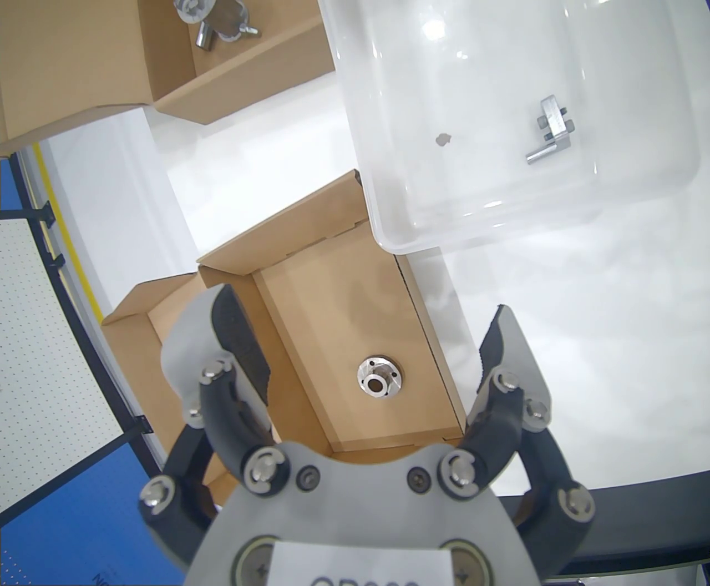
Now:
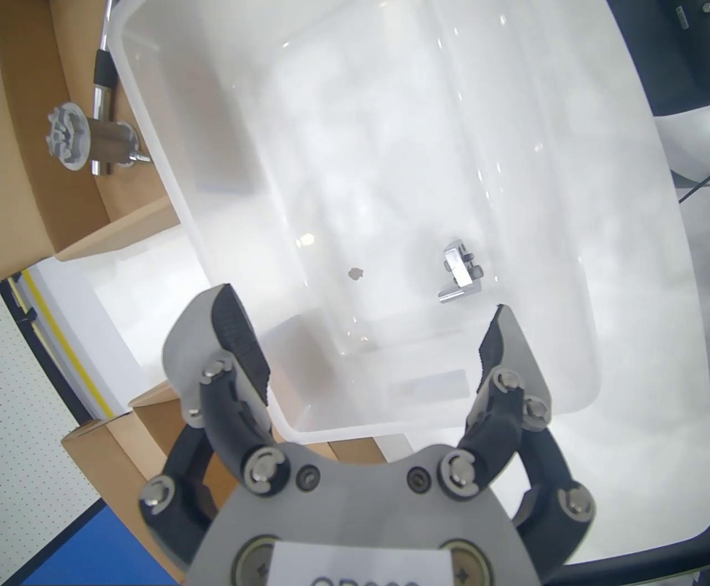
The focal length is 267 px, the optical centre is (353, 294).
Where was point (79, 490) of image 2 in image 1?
[86, 433]
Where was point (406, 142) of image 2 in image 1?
[505, 16]
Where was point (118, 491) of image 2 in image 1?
[151, 383]
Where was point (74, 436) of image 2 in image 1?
[118, 318]
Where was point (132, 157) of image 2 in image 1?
[241, 29]
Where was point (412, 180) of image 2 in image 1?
[509, 48]
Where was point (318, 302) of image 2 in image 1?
[400, 170]
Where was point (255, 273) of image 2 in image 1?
[359, 107]
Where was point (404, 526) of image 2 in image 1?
on the gripper
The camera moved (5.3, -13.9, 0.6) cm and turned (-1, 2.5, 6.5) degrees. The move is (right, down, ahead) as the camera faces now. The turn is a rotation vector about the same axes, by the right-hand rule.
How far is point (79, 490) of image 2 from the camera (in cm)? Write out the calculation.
Match in image 1: (86, 433)
Lens distortion: too large to triangulate
Depth ≈ 109.9 cm
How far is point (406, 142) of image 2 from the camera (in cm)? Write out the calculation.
Match in image 1: (505, 16)
Lens distortion: too large to triangulate
Depth ≈ 19.9 cm
